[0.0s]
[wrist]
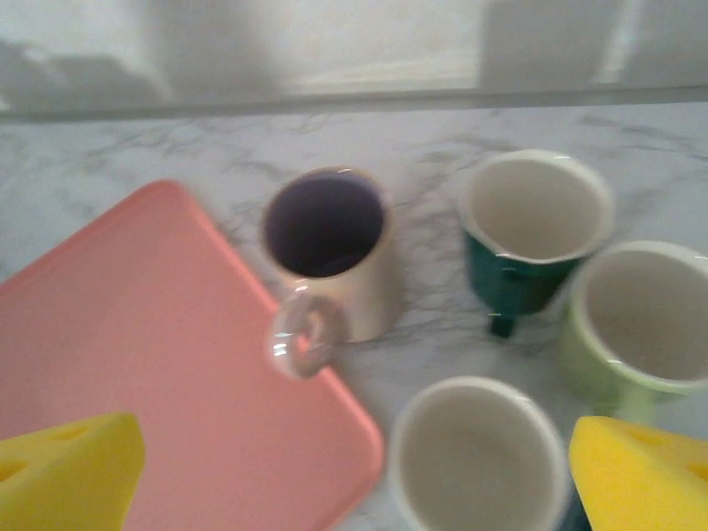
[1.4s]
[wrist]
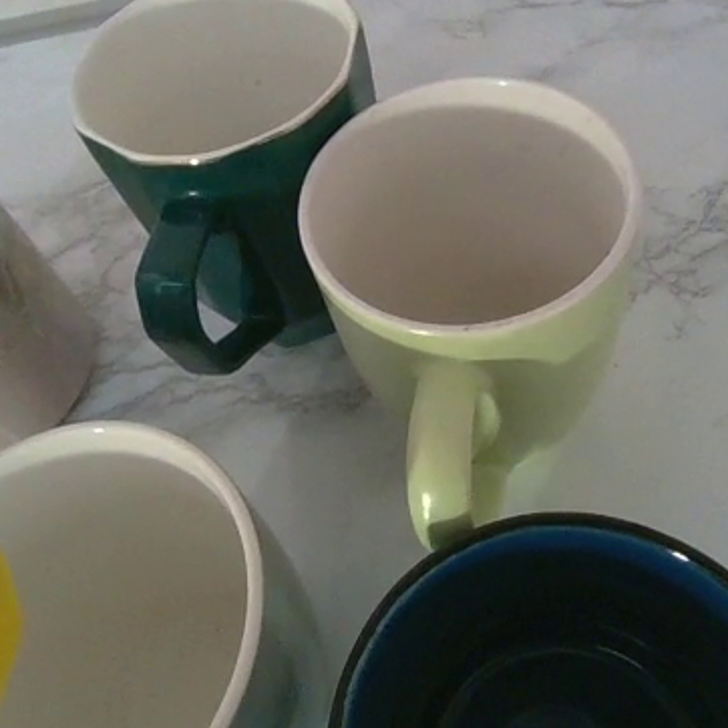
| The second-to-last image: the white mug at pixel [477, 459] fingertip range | 23.0 centimetres. |
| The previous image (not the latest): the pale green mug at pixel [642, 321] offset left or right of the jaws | Right 18.3 centimetres. |
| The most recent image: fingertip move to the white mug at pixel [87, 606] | Left 8.0 centimetres; down 8.4 centimetres; forward 7.7 centimetres. |
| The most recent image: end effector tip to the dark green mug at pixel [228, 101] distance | 19.5 centimetres. |
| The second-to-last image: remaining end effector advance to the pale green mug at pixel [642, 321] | 17.1 centimetres. |
